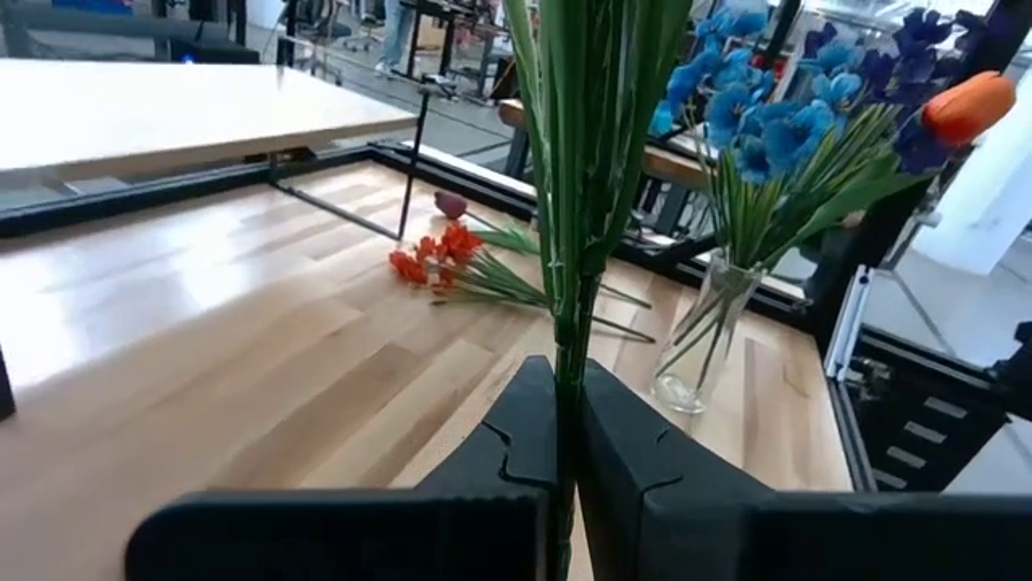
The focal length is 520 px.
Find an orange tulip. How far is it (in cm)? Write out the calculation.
Pixel: (965, 110)
Opposite edges: (956, 88), (986, 128)
Apparent size = sqrt((986 - 956)^2 + (128 - 88)^2) = 50 px
Actual size: about 3.0 cm
Distance from the camera = focal length * actual size / apparent size = 520 * 3.0 / 50 = 31.2 cm
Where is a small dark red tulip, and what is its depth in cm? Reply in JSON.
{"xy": [449, 202], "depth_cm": 72.0}
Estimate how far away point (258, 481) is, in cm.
30.1
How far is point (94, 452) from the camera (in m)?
0.290
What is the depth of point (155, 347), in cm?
37.2
